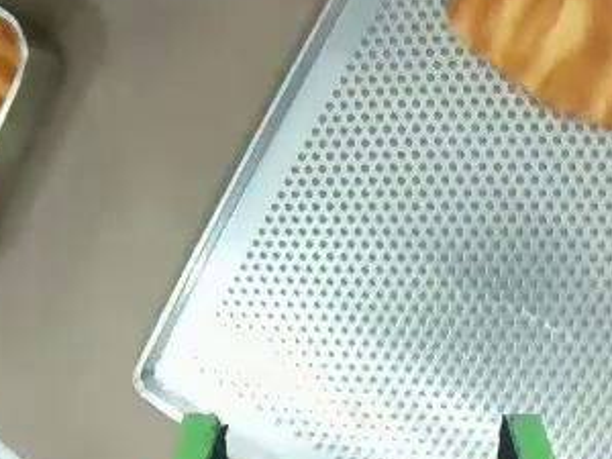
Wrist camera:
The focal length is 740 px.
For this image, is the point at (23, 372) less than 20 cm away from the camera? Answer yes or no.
No
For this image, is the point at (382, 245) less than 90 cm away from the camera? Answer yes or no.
Yes
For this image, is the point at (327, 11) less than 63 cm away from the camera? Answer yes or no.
Yes
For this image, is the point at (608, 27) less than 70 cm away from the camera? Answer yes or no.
Yes
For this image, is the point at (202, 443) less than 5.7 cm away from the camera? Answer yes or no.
No
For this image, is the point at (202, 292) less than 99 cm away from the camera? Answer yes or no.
Yes
